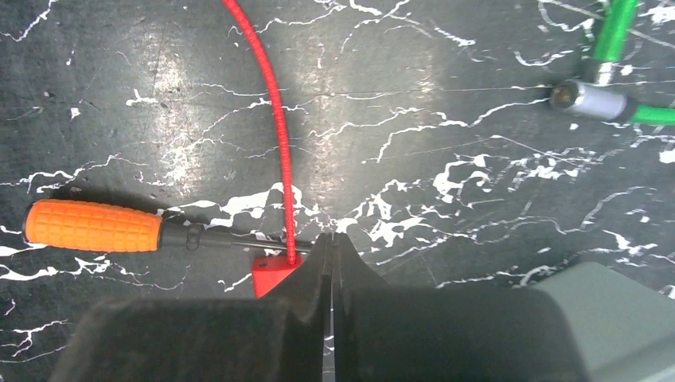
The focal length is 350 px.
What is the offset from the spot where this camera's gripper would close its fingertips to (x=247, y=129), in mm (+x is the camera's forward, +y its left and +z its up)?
(55, 51, 58)

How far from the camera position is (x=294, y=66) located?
0.20m

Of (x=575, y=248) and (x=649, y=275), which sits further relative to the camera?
(x=649, y=275)

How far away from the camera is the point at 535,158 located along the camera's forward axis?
24.8 centimetres

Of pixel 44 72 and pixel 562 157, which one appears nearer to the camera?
pixel 44 72

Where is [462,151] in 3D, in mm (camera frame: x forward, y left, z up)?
(235, -85, 29)

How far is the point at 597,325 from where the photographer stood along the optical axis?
23.0 cm

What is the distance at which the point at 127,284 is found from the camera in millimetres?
227

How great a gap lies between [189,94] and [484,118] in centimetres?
18.4

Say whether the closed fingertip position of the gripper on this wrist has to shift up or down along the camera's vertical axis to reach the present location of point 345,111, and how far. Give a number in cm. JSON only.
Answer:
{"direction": "up", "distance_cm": 7.0}

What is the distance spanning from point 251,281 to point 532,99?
0.753 feet

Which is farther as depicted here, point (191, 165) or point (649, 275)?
point (649, 275)

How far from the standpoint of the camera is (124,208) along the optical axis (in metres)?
0.20

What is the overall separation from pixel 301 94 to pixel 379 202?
89mm

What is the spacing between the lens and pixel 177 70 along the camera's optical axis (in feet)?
0.61

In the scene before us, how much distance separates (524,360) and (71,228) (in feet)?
0.72

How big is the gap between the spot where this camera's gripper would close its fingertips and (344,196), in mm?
85

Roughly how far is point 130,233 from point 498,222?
0.25 metres

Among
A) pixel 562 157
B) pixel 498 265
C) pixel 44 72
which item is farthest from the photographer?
pixel 498 265

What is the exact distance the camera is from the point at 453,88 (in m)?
0.22

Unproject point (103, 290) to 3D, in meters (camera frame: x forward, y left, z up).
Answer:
(0.225, 0.154, -0.064)

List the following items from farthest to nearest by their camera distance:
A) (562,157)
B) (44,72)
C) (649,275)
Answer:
1. (649,275)
2. (562,157)
3. (44,72)

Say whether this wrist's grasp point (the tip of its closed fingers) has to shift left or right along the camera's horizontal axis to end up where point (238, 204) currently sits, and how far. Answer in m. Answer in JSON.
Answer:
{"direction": "left", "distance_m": 0.062}

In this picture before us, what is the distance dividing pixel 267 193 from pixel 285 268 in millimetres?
50

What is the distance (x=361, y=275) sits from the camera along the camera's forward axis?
3.66 inches

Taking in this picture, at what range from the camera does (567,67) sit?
22.6 cm

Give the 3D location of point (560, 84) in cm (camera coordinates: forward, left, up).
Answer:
(22.1, -14.4, 7.1)
